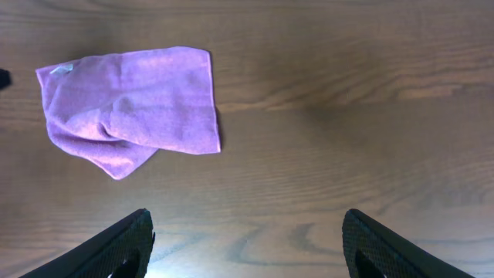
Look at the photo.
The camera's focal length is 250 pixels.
State which side of the image the purple cloth at (129, 103) should be moved toward to align with the gripper.
right
Will moving the gripper forward by 490 mm undershoot the small white tag at the fingertips? True or false?
false
So in this frame, is the small white tag off to the left or the right of the gripper?
left
